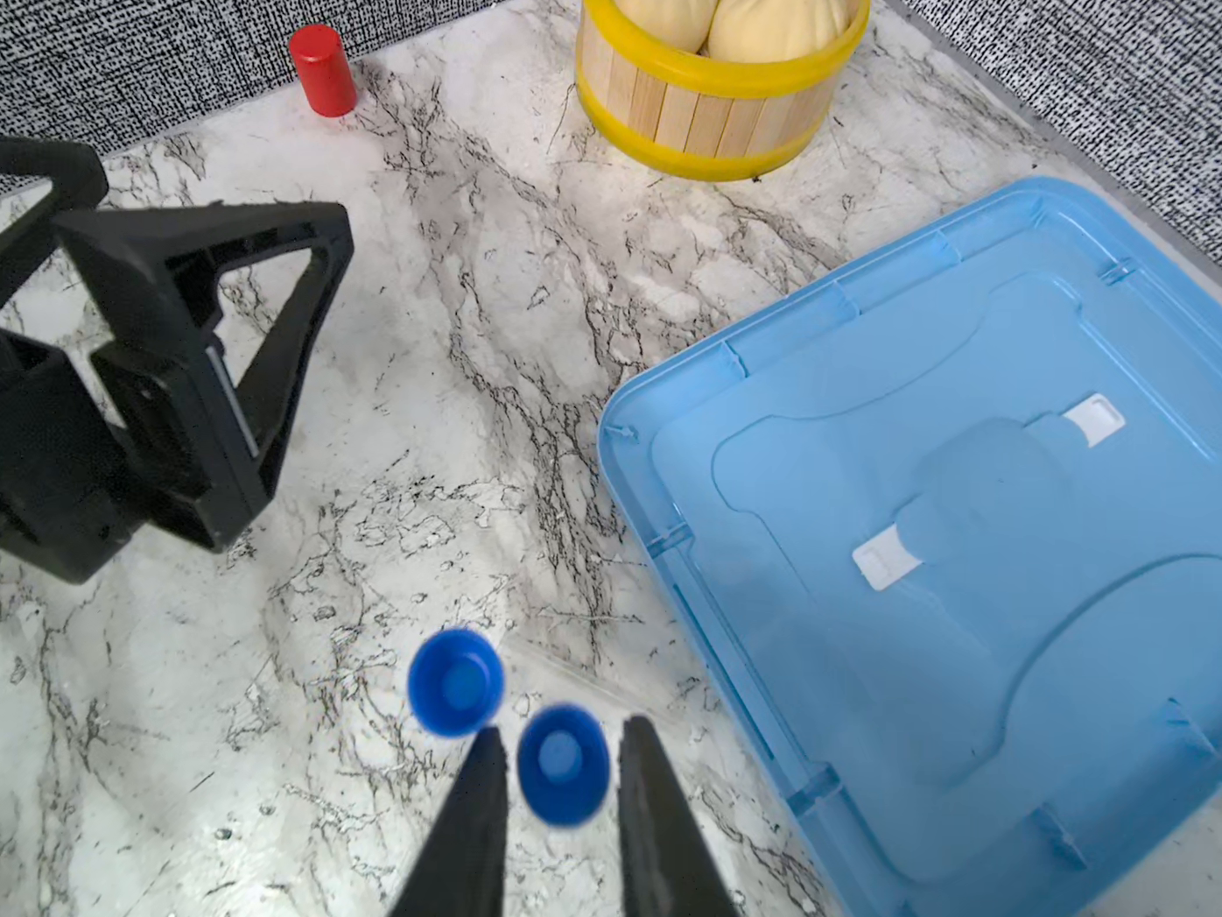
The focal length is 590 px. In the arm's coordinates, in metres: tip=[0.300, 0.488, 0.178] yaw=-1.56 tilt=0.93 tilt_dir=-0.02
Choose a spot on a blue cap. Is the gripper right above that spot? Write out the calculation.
Blue cap: pixel (458, 666)
Where the gripper would land: (546, 759)
Gap right in the image ≈ -0.014 m
Gap up in the image ≈ 0.013 m
Image right, in the arm's axes = (cos(yaw), sin(yaw)) = (cos(-1.56), sin(-1.56)) = (0.011, -1.000)
Image up, in the arm's axes = (-sin(yaw), cos(yaw)) = (1.000, 0.011)
Move = gap right · image right + gap up · image up = -0.014 · (0.011, -1.000) + 0.013 · (1.000, 0.011) = (0.013, 0.014) m
Goal = tip + move = (0.300, 0.488) + (0.013, 0.014) = (0.313, 0.502) m
Distance to move = √(0.013² + 0.014²) = 0.019 m
Lined up (within 0.02 m)? 0.019 < 0.02, so yes
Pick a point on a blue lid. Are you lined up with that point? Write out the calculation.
Blue lid: pixel (1029, 545)
Where the gripper would land: (546, 759)
Gap right in the image ≈ 0.229 m
Gap up in the image ≈ 0.075 m
Image right, in the arm's axes = (cos(yaw), sin(yaw)) = (cos(-1.56), sin(-1.56)) = (0.011, -1.000)
Image up, in the arm's axes = (-sin(yaw), cos(yaw)) = (1.000, 0.011)
Move = gap right · image right + gap up · image up = 0.229 · (0.011, -1.000) + 0.075 · (1.000, 0.011) = (0.078, -0.228) m
Goal = tip + move = (0.300, 0.488) + (0.078, -0.228) = (0.378, 0.260) m
Distance to move = √(0.078² + (-0.228)²) = 0.241 m
Lined up (within 0.02 m)? 0.241 ≥ 0.02, so no
